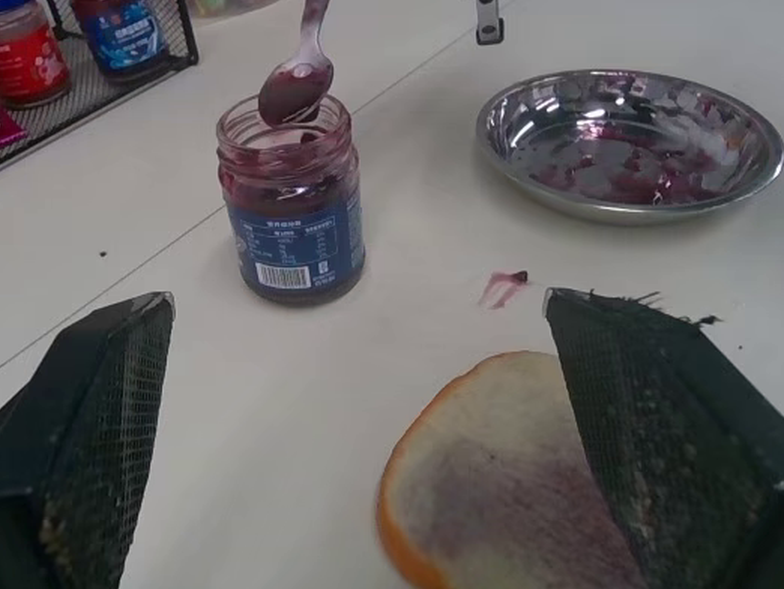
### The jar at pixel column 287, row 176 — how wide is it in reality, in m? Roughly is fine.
About 0.05 meters, judging by the image.

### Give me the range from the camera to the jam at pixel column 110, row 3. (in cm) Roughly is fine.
Depth: 42 centimeters.

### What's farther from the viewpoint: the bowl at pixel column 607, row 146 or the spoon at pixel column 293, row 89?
It would be the bowl.

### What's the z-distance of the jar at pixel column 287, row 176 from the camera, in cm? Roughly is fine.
Looks like 22 centimeters.

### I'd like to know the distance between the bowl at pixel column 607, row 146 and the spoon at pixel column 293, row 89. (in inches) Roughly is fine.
Roughly 8 inches.

